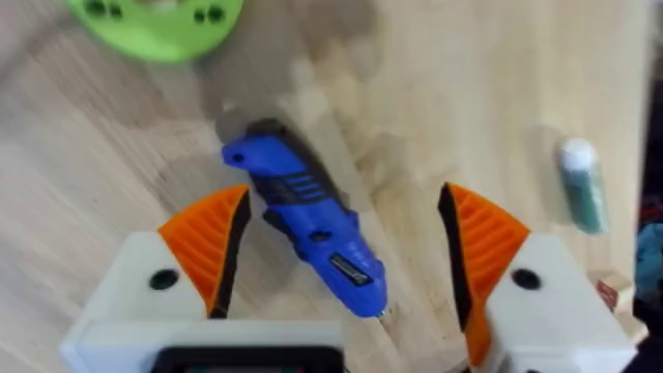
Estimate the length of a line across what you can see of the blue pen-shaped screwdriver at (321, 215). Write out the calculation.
Actual span ≈ 4.8 cm
Opposite edges: (289, 239), (342, 201)
Span in pixels = √((342 - 289)² + (239 - 201)²) = 65 px
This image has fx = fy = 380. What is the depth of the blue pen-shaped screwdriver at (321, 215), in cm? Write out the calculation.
Depth = focal length × actual span / span in pixels = 380 × 4.8 / 65 = 28.1 cm
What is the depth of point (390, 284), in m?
0.39
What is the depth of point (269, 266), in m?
0.32
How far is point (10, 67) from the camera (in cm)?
20.2
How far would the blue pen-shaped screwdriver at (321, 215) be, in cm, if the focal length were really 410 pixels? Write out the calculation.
Depth = focal length × actual span / span in pixels = 410 × 4.8 / 65 = 30.3 cm
